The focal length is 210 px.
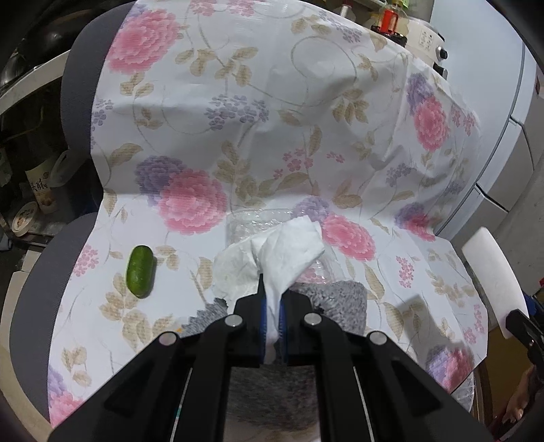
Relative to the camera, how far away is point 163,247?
0.815ft

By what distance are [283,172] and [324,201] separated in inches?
4.08

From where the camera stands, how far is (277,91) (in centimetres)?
21.3

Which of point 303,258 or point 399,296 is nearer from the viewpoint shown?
point 303,258

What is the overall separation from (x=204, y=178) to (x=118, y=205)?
14.7cm

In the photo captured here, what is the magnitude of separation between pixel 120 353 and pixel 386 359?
22.3cm

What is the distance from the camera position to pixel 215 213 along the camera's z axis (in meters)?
0.306

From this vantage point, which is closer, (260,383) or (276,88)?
(260,383)

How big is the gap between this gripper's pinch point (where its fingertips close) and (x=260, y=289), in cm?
3.7

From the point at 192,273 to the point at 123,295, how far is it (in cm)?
9.1

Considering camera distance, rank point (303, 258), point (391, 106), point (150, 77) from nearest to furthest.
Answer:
1. point (303, 258)
2. point (150, 77)
3. point (391, 106)

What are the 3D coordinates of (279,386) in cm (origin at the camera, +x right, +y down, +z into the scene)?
(0.6, 10.3, 10.9)

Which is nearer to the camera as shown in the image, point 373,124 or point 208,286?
point 208,286

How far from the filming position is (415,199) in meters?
0.371

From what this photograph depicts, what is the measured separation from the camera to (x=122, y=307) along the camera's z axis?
6.94 inches

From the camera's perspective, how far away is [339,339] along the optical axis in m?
0.063

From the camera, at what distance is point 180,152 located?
23.9cm

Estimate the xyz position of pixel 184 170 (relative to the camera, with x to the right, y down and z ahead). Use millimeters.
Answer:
(-120, -81, 263)

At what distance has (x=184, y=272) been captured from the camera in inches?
9.07

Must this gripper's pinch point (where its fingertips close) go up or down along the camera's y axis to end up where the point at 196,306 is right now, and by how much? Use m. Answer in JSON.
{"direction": "down", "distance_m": 0.047}

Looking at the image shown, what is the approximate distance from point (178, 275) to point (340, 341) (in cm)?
21.2

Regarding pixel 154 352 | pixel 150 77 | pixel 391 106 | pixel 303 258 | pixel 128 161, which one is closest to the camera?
pixel 154 352

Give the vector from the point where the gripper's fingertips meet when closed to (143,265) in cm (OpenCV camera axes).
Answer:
(-14.2, 0.6, 6.9)

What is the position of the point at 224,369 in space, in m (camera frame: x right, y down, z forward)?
(-0.014, 0.043, 0.053)

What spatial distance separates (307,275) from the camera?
9.82 inches

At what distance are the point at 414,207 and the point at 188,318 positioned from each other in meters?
0.472

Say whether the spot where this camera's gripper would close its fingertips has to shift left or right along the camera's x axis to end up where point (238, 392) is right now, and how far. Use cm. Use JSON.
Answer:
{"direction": "left", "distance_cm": 2.1}
